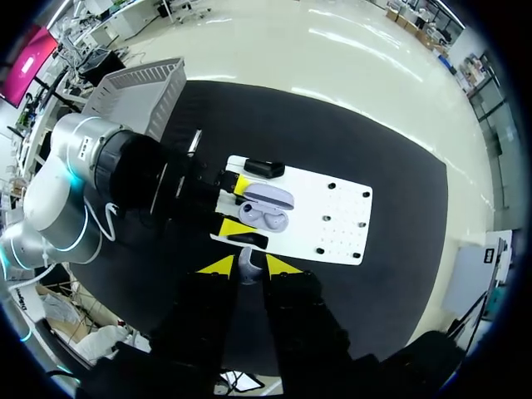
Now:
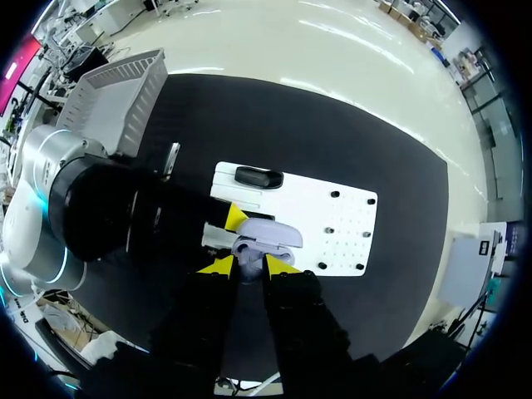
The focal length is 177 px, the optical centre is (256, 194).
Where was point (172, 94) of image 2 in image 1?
[190, 98]
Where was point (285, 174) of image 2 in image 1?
[286, 167]
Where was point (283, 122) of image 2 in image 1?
[287, 124]
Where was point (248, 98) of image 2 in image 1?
[257, 103]
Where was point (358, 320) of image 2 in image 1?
[356, 312]
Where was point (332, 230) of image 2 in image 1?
[329, 218]
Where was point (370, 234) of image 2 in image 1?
[365, 225]
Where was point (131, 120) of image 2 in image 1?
[155, 118]
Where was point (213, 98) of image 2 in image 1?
[226, 102]
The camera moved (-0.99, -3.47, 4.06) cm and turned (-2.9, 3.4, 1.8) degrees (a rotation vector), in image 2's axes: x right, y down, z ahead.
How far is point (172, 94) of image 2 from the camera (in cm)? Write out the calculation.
Match in image 1: (190, 98)
Lens distortion: too large to triangulate
Estimated depth: about 29.3 cm
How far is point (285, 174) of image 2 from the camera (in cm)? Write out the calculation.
Match in image 1: (286, 167)
Lens distortion: small
Without the rotation = (286, 167) rotated by (2.9, -3.4, -1.8) degrees = (275, 157)
Parallax in y = 157 - 174 = -17 px
Pixels from centre = 157 - 194 = -37 px
Depth = (focal length * move down - pixels from centre * move ahead) / parallax = (177 * (-3.47) - (-37) * 4.06) / (-17) = (-614.19 - (-150.22)) / (-17) = -463.97 / (-17) = 27.3 cm
